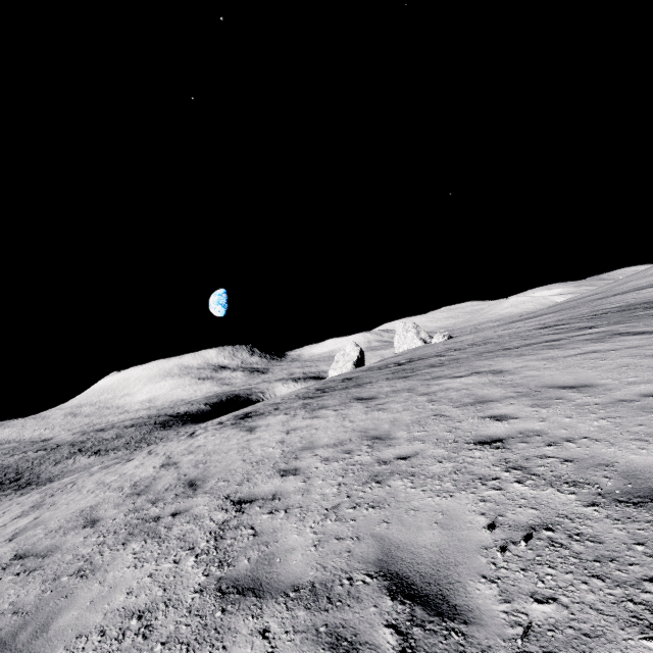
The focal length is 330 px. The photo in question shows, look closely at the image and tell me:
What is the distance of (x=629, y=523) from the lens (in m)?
2.88

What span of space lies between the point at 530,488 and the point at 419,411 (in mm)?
4046

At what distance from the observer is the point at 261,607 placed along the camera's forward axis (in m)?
3.02

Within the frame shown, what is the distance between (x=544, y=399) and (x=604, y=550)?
4207 mm

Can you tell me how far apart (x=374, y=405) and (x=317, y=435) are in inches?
87.7

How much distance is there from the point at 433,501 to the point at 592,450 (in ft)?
7.07

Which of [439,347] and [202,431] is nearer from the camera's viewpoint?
[202,431]

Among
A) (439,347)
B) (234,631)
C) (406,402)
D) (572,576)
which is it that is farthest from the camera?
(439,347)

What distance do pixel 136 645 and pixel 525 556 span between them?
357 centimetres

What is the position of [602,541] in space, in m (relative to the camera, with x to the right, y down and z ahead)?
(2.34, 1.82, 2.77)

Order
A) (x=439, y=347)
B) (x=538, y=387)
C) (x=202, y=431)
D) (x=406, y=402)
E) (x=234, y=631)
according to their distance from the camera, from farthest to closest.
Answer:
(x=439, y=347) > (x=202, y=431) > (x=406, y=402) > (x=538, y=387) > (x=234, y=631)

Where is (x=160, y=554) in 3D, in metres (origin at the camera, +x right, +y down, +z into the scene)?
(-2.27, 3.13, 4.48)

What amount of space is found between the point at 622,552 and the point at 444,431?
358 cm

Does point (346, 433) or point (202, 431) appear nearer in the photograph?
point (346, 433)

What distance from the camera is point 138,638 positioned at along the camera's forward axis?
304cm

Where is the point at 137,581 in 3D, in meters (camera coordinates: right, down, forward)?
(-2.31, 3.11, 3.99)

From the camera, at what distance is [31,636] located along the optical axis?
3498 millimetres

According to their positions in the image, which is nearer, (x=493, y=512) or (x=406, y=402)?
(x=493, y=512)

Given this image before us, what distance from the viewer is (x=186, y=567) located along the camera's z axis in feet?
13.1

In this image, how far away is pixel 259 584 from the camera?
335 cm

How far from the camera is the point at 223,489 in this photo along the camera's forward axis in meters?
6.31

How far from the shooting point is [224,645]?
8.90ft

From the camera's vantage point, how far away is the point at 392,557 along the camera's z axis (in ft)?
10.6
